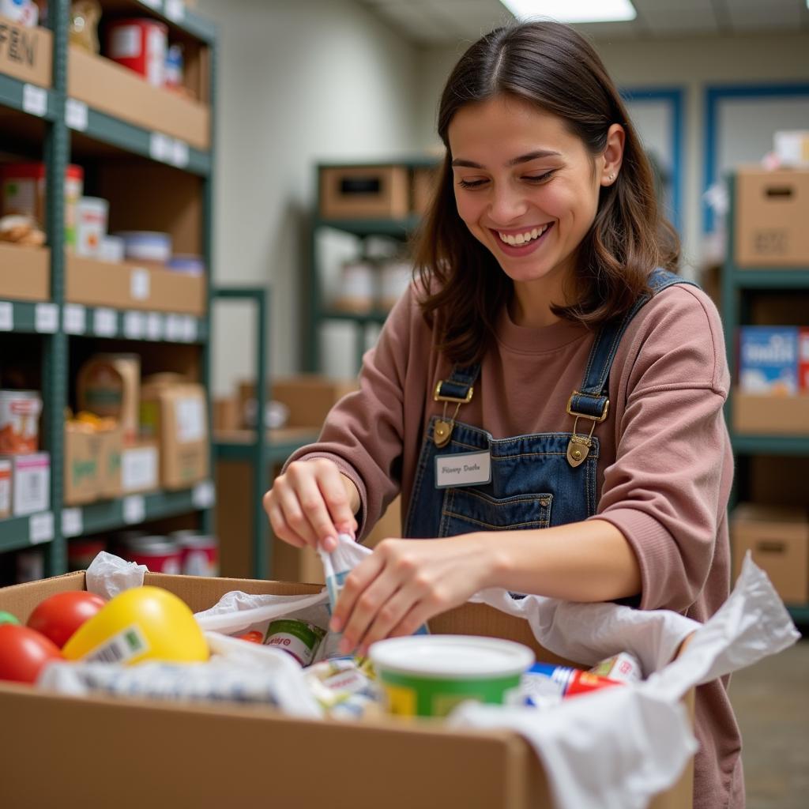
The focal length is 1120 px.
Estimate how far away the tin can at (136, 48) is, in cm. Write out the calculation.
Endpoints: (151, 19), (151, 84)
True size ≈ 17.9 cm
Size in pixels = 84 - 19 = 65 px
Depth = focal length × true size / size in pixels = 1120 × 17.9 / 65 = 308.4 cm
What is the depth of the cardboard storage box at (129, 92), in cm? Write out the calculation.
Endpoints: (68, 71), (209, 128)
True size ≈ 41.1 cm
Size in pixels = √((209 - 68)² + (128 - 71)²) = 152 px
Depth = focal length × true size / size in pixels = 1120 × 41.1 / 152 = 302.8 cm
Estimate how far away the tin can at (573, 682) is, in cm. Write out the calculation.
Endpoints: (526, 698), (623, 683)
True size ≈ 8.6 cm
Size in pixels = √((623 - 526)² + (698 - 683)²) = 98 px
Depth = focal length × true size / size in pixels = 1120 × 8.6 / 98 = 98.3 cm
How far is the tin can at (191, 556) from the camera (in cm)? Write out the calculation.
Endpoints: (175, 542), (216, 542)
True size ≈ 12.4 cm
Size in pixels = 216 - 175 = 41 px
Depth = focal length × true size / size in pixels = 1120 × 12.4 / 41 = 338.7 cm
